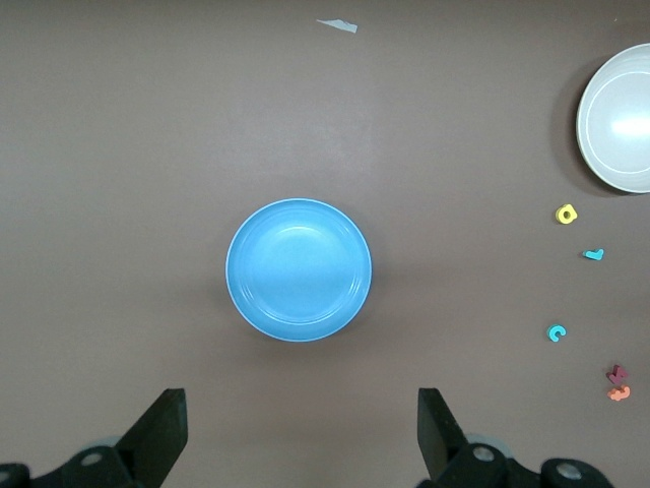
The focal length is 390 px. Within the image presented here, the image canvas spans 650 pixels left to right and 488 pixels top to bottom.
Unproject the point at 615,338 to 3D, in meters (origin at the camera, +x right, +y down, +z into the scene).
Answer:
(0.439, 0.136, 0.594)

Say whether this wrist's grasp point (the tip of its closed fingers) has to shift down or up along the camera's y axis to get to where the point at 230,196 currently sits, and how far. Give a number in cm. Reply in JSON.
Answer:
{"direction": "up", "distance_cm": 13.4}

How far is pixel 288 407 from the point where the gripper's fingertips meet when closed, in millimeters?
457

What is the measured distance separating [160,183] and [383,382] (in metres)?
0.428

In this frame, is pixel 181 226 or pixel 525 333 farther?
pixel 525 333

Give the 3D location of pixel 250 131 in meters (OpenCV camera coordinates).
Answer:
(-0.106, -0.158, 0.534)

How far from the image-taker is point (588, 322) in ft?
1.933

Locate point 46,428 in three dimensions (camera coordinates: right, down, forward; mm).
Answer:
(-413, 264, 572)

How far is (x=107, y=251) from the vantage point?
54.5 cm

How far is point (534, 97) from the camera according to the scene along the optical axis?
544mm

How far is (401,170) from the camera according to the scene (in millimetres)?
549

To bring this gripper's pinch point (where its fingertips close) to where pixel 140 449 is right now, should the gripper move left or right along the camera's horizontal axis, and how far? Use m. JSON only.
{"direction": "left", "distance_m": 0.045}

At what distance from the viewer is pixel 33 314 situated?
55.1cm

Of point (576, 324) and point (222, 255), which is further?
point (576, 324)

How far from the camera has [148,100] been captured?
52.2cm

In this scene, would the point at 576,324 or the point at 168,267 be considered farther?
the point at 576,324

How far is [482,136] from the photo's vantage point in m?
0.548

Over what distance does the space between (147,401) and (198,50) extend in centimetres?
49.8

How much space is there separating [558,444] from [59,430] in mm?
759

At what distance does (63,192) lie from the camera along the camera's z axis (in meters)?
0.532

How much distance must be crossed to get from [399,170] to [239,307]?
0.291 metres

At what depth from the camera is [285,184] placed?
54.5cm

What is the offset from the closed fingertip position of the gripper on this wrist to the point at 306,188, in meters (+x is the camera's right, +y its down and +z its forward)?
(-0.020, -0.145, 0.382)

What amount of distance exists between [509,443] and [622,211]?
1.275 feet

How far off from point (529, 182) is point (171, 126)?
50.5 centimetres
